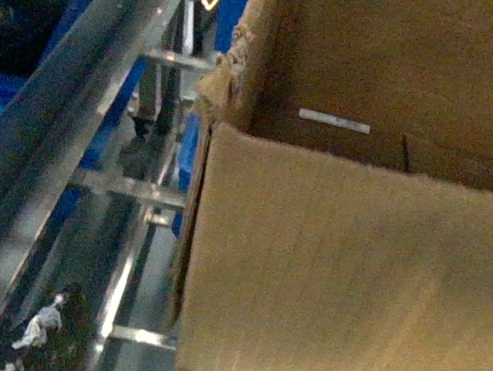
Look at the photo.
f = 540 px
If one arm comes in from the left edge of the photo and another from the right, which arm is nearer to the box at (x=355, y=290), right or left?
Right

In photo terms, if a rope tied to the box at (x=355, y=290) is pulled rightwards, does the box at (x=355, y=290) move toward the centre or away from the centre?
Away from the centre

